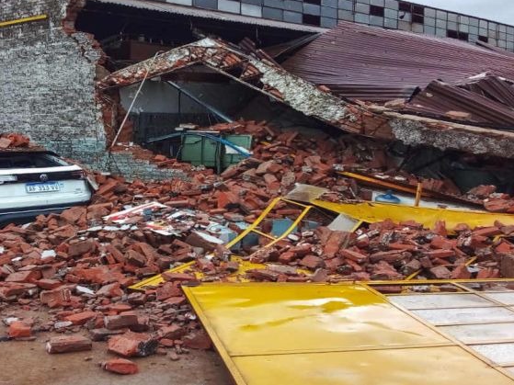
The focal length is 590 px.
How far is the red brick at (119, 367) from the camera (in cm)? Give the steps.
Opposite edges: (100, 366), (138, 366)
Physical size ≈ 24.0 cm
Apparent size = 138 − 100 = 38 px
Depth = focal length × physical size / apparent size = 590 × 24.0 / 38 = 372.6 cm
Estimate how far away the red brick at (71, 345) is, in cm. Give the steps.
Opposite edges: (45, 346), (92, 342)
Physical size ≈ 32.8 cm
Apparent size = √((92 − 45)² + (346 − 342)²) = 47 px
Depth = focal length × physical size / apparent size = 590 × 32.8 / 47 = 411.7 cm
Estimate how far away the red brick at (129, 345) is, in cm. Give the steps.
Opposite edges: (106, 345), (158, 345)
Physical size ≈ 35.1 cm
Apparent size = 158 − 106 = 52 px
Depth = focal length × physical size / apparent size = 590 × 35.1 / 52 = 398.2 cm
